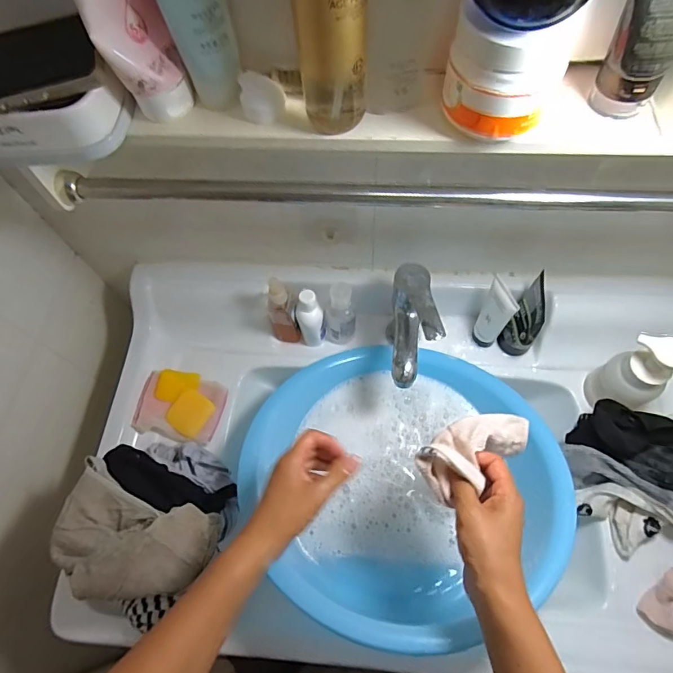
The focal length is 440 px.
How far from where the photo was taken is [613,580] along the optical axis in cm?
52.7

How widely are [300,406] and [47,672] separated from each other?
51.6 cm

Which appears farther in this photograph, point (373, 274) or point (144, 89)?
point (373, 274)

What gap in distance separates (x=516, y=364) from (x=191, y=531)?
482mm

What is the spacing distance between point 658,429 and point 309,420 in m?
0.45

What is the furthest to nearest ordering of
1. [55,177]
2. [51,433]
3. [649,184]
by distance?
[51,433]
[649,184]
[55,177]

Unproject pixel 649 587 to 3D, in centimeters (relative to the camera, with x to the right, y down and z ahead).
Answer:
(35.9, 28.7, 51.0)

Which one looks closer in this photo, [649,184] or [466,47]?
[466,47]

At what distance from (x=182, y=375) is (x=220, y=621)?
36.1cm

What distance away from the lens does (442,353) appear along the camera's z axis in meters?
0.64

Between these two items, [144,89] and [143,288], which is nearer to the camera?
[144,89]

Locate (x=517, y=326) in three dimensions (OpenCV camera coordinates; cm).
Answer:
(24.7, -1.3, 60.6)

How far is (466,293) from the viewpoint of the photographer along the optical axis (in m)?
0.65

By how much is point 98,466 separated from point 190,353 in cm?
21.4

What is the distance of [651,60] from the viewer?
0.28 m

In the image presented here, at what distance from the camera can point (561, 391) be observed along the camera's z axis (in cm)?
63.0

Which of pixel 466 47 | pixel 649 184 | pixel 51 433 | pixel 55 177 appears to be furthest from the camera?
pixel 51 433

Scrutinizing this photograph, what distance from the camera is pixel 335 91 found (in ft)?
1.00

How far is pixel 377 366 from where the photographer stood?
2.120 feet

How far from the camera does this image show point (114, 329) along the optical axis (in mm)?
767

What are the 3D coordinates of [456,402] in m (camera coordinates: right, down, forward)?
(0.171, 0.093, 0.632)

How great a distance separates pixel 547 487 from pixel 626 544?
13.3 centimetres

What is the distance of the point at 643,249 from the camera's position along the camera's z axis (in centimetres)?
60.0
